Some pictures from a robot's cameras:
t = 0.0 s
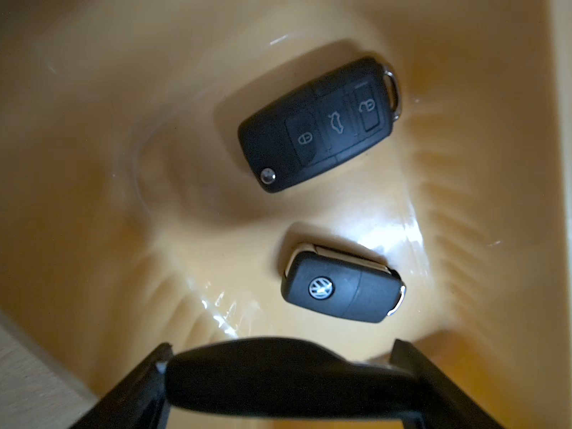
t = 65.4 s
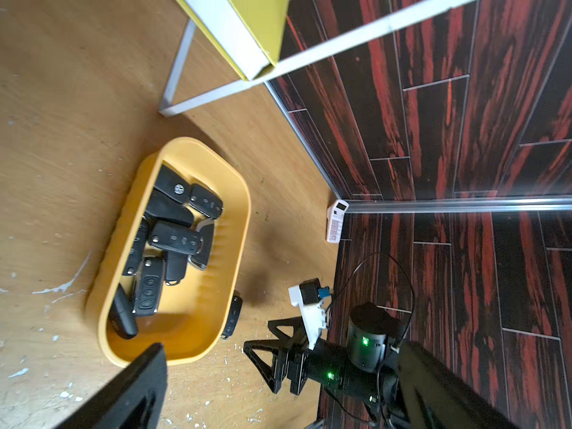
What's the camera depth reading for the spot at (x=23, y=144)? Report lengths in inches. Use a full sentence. The distance from the camera to the spot at (x=23, y=144) is 8.5 inches.
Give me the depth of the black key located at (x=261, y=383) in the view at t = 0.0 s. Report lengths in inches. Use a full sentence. The camera sees the black key located at (x=261, y=383) in the view at t = 0.0 s at a depth of 2.4 inches.
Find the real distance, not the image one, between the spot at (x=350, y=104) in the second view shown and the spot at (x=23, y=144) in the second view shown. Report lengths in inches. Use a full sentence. The straight-line distance between the spot at (x=350, y=104) in the second view shown and the spot at (x=23, y=144) in the second view shown is 21.9 inches.
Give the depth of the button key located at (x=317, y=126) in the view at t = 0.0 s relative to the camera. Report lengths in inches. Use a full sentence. The camera sees the button key located at (x=317, y=126) in the view at t = 0.0 s at a depth of 3.9 inches.
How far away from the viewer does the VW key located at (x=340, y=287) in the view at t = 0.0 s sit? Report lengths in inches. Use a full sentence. From the lens, the VW key located at (x=340, y=287) in the view at t = 0.0 s is about 5.0 inches away.
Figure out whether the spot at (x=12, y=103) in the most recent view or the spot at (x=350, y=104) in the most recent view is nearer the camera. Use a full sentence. Comparing the spot at (x=350, y=104) in the most recent view and the spot at (x=12, y=103) in the most recent view, the smaller distance from the camera belongs to the spot at (x=12, y=103) in the most recent view.
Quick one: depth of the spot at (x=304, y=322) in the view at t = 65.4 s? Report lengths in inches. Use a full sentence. The spot at (x=304, y=322) in the view at t = 65.4 s is at a depth of 14.3 inches.
